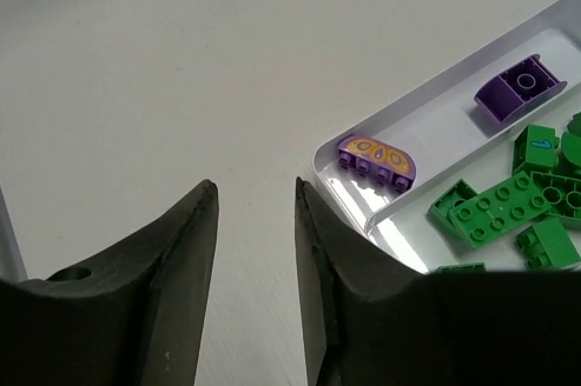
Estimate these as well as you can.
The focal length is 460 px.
Input: For a person standing where the camera is and facing the same way, which hand, right or left, is farther from the purple lego @ (527, 85)?
[A] left [B] right
Output: A
Input: To centre the purple lego @ (527, 85) by trimming the frame, which side should I trim, left or right?
[A] right [B] left
Output: B
Input: If only the right half of the picture were blacked out, would the shallow white plastic tray @ (437, 124) be mostly blacked out too?
[A] no [B] yes
Output: B
